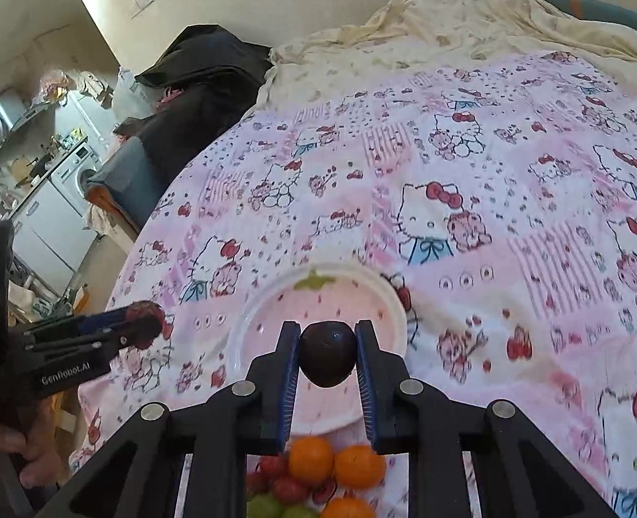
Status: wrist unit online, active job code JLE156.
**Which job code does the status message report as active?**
JLE156

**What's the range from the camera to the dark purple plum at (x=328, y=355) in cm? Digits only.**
10.8

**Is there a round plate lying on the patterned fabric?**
Yes, there is.

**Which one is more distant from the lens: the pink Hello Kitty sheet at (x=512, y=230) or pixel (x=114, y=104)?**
pixel (x=114, y=104)

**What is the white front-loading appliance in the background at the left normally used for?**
It is normally used for washing clothes.

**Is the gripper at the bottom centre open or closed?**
Partly closed, around a dark round object

